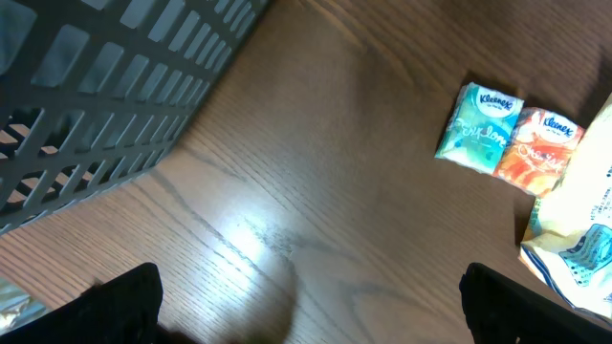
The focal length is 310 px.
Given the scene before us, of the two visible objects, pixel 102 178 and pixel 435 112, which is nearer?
pixel 102 178

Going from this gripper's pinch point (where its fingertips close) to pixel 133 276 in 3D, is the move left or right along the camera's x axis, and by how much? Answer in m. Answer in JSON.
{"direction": "left", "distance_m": 0.046}

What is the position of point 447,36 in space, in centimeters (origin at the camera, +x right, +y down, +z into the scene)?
(13.7, -13.4, 30.4)

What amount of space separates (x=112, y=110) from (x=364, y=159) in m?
0.23

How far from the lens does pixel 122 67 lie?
16.1 centimetres

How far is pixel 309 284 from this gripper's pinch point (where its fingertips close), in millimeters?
261

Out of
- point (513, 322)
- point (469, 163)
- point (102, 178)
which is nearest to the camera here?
point (513, 322)

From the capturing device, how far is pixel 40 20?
10.5 centimetres

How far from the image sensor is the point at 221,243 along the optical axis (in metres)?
0.34

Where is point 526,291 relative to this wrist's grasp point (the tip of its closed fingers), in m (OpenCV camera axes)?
(0.053, -0.005, -0.022)

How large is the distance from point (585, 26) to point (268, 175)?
0.34 m

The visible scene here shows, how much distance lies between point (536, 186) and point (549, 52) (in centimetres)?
13.5

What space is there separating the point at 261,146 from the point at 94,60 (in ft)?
0.63

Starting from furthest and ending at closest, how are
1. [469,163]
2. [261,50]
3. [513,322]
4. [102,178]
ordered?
[261,50] > [469,163] > [102,178] > [513,322]

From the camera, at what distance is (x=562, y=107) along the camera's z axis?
1.005 ft

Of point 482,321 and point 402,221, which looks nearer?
point 482,321

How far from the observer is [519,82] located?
0.31 m

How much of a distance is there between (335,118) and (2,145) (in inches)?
9.75

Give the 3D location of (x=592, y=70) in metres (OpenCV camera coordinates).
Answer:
(0.279, -0.101, 0.302)

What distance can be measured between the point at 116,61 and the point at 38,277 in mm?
337

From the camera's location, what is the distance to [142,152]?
25.6cm

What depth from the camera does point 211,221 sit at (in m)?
0.34

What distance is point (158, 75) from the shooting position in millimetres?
199

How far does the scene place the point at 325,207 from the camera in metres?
0.33

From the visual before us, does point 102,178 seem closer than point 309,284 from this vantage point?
Yes

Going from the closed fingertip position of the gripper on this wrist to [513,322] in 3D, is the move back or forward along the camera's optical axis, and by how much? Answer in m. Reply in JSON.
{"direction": "back", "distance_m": 0.023}

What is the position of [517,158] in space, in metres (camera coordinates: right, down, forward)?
(0.195, -0.014, 0.286)
